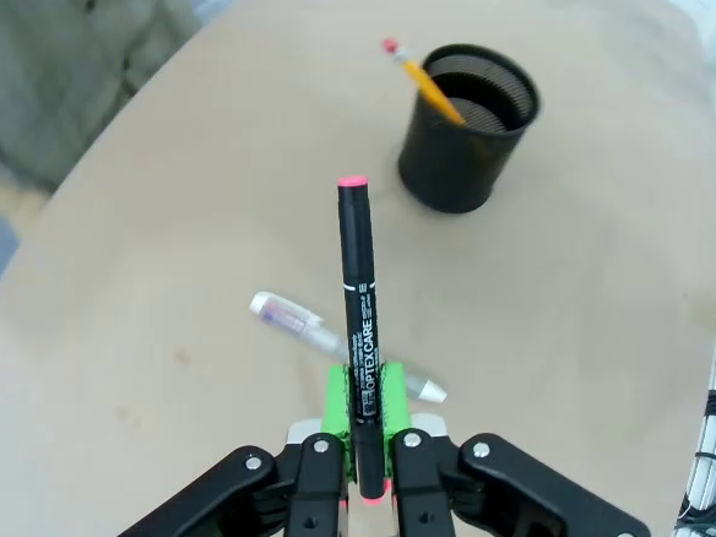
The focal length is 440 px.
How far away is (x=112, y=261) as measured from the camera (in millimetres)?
301

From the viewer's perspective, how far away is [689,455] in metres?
0.27

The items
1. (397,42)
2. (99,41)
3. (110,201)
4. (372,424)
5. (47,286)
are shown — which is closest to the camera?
(372,424)

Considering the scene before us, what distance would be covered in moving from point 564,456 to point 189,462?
0.25 m

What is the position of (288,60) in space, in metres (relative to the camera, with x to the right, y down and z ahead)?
(-0.064, -0.194, 0.381)

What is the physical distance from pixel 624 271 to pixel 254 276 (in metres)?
0.30

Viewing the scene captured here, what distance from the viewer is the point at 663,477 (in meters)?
0.26

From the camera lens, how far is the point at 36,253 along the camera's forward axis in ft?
0.98

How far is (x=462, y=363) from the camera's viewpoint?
29.1 centimetres

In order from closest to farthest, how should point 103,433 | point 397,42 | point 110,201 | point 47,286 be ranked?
1. point 103,433
2. point 47,286
3. point 110,201
4. point 397,42

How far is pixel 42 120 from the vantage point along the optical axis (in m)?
0.45

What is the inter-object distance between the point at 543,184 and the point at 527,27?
22.3cm

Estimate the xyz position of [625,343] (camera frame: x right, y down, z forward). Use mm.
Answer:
(211, 59, 303)

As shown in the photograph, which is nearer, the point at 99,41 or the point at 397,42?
the point at 397,42

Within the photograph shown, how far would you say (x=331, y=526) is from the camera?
0.248 feet

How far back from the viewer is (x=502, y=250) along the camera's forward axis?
0.32 meters

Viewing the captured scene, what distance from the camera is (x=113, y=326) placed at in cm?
28.3

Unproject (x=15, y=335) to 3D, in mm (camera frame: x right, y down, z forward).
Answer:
(-268, 52, 272)

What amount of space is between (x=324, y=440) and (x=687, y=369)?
35.1 centimetres

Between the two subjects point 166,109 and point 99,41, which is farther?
point 99,41

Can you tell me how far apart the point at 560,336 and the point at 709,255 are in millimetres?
212

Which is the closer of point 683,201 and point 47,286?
point 47,286

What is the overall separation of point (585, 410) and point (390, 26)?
0.39 metres
